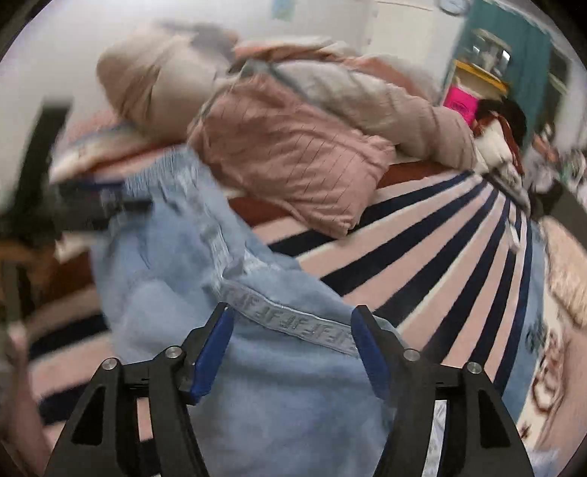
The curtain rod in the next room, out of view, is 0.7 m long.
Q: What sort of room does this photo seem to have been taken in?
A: It looks like a bedroom, with bedding and pillows spread out.
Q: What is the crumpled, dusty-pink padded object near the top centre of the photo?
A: A pillow or cushion
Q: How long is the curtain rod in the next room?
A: The curtain rod is 0.7 m long.
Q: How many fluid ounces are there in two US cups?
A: There are 16 US fluid ounces in two US cups.
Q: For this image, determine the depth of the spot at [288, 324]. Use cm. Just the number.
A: 13.9
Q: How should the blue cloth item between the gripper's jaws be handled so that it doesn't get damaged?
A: Grip it gently, without snagging it
